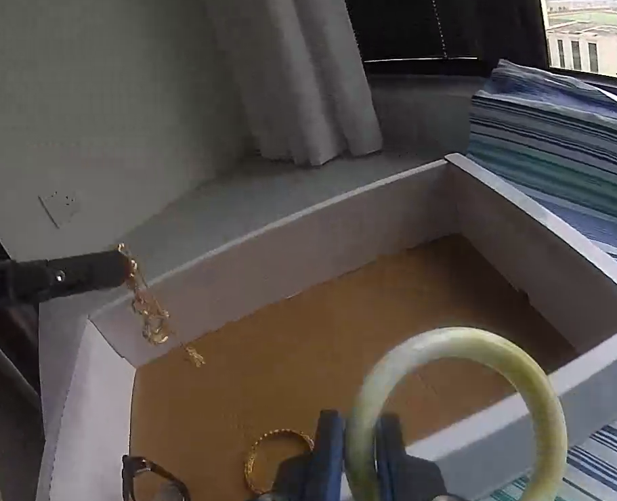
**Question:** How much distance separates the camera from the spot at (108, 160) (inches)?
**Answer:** 33.6 inches

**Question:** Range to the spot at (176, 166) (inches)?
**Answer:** 37.2 inches

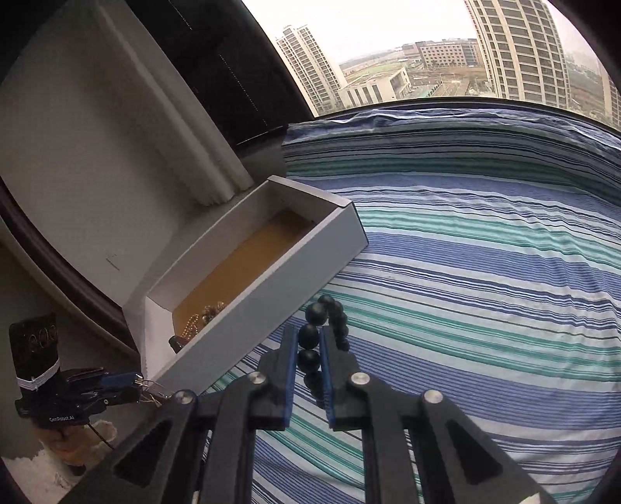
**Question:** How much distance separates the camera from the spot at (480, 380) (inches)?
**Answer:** 8.1 inches

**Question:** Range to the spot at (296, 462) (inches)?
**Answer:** 9.3 inches

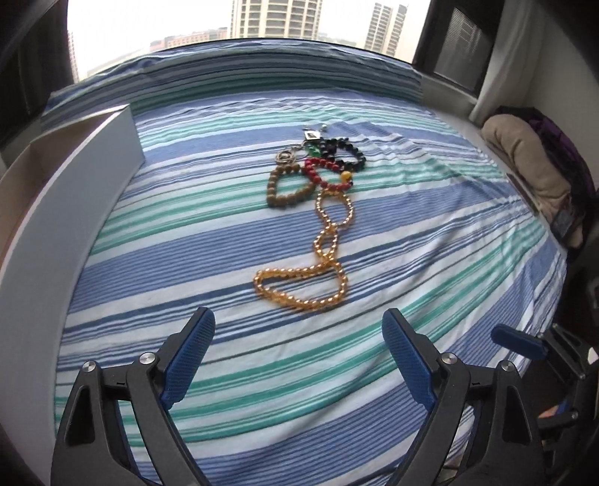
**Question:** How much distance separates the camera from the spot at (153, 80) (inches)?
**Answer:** 13.7 inches

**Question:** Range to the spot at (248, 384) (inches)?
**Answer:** 5.9 inches

